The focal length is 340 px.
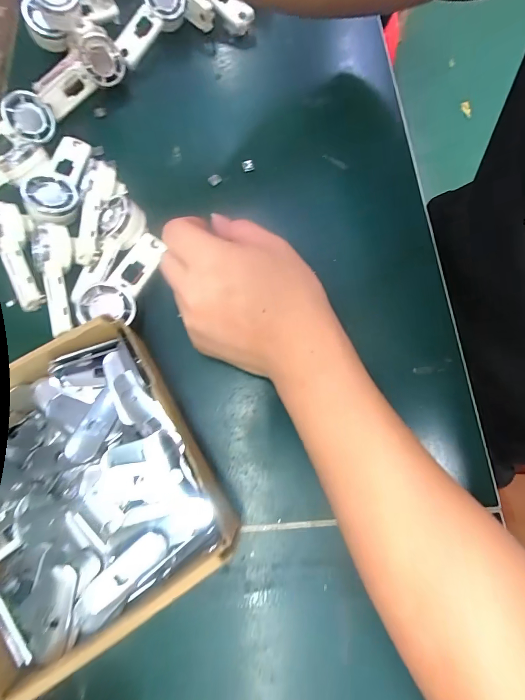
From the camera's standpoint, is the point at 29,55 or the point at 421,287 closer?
the point at 421,287

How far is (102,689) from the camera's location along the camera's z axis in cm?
21.4

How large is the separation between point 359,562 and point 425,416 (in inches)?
4.57

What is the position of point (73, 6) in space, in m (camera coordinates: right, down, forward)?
(-0.181, -0.328, 0.325)

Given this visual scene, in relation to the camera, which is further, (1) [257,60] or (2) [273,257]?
(1) [257,60]

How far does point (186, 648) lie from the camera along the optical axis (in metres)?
0.224

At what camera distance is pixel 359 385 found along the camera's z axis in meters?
0.204

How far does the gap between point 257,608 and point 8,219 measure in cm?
35.0

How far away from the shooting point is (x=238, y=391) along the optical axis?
10.44 inches

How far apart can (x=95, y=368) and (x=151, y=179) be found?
243 mm

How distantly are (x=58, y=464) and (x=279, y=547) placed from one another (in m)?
0.155

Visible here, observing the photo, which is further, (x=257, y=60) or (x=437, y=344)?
(x=257, y=60)

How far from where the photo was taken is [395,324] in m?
0.274

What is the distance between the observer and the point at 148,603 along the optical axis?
179mm

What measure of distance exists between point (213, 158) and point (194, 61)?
0.093 metres

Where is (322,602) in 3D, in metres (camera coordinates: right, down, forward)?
(0.040, 0.167, 0.225)

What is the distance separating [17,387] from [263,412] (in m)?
0.170

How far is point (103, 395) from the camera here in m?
0.225

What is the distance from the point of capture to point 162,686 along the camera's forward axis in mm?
217

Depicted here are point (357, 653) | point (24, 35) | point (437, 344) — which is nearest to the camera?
point (357, 653)

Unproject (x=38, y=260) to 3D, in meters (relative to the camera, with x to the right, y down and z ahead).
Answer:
(-0.181, -0.073, 0.275)

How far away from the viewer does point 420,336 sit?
271 mm

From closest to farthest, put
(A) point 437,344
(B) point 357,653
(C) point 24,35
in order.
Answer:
(B) point 357,653
(A) point 437,344
(C) point 24,35
